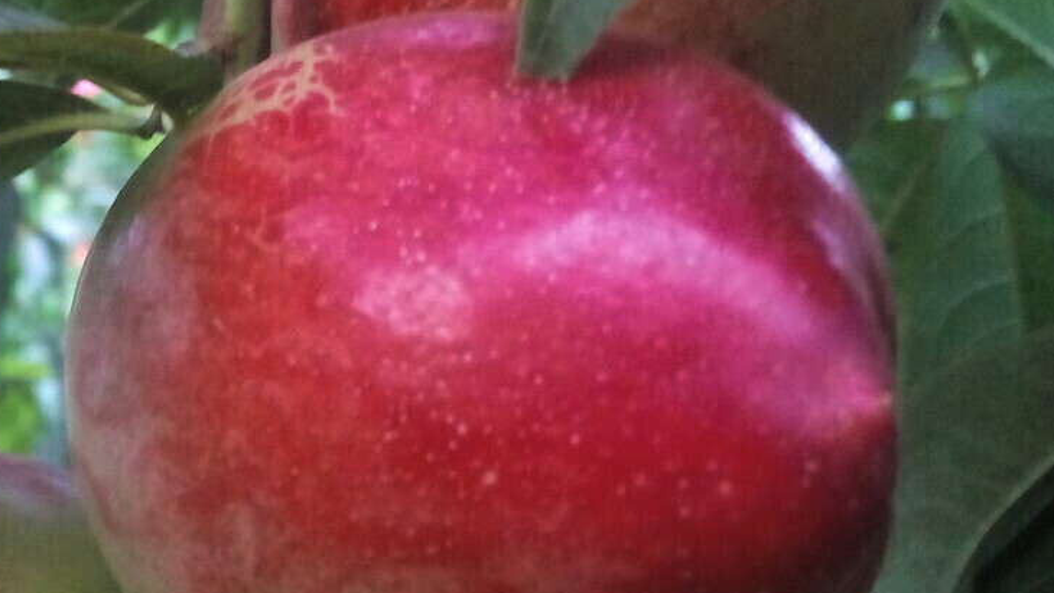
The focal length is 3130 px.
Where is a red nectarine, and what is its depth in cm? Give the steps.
Pixel: (485, 401)
Edge pixels: (70, 345), (887, 449)
Size in pixels = √((887 - 70)² + (449 - 345)²) = 824 px
Real size ≈ 7.2 cm
Depth = focal length × real size / size in pixels = 3130 × 7.2 / 824 = 27.3 cm
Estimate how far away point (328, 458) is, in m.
0.268
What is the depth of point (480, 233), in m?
0.270
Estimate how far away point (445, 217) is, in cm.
27.1
